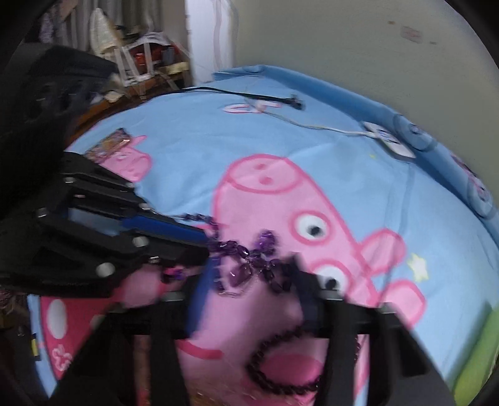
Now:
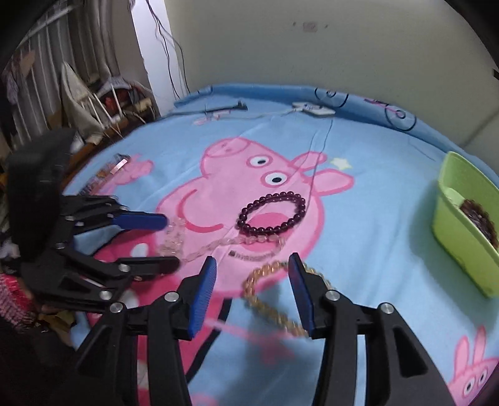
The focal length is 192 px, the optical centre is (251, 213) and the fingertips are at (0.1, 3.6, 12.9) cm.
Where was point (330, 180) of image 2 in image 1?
[403, 305]
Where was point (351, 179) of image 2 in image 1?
[423, 303]
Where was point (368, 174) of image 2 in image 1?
[441, 294]
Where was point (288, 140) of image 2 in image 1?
[357, 193]
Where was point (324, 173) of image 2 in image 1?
[399, 288]
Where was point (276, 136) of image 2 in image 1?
[342, 177]
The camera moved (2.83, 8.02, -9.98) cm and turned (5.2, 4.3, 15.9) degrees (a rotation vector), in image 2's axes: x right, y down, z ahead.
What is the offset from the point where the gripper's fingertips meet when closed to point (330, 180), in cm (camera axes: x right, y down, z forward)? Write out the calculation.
Same point in image 1: (403, 305)
Lens distortion: too large to triangulate
Estimated depth ≈ 19.9 cm
Right of the camera ≈ 8.9 cm
Down from the camera ≈ -3.7 cm
From the fingertips = (right, down, depth) - fingertips = (8.9, -3.7, 19.9) - (0.1, 3.6, 12.9) = (8.8, -7.3, 7.0) cm
Would closing now pinch that exact spot? no
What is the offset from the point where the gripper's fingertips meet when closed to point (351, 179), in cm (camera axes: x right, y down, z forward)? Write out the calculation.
Same point in image 1: (423, 303)
Lens distortion: too large to triangulate
Estimated depth ≈ 19.7 cm
Right of the camera ≈ 11.6 cm
Down from the camera ≈ -4.0 cm
From the fingertips = (right, down, depth) - fingertips = (11.6, -4.0, 19.7) - (0.1, 3.6, 12.9) = (11.5, -7.6, 6.8) cm
Would closing now pinch that exact spot? no
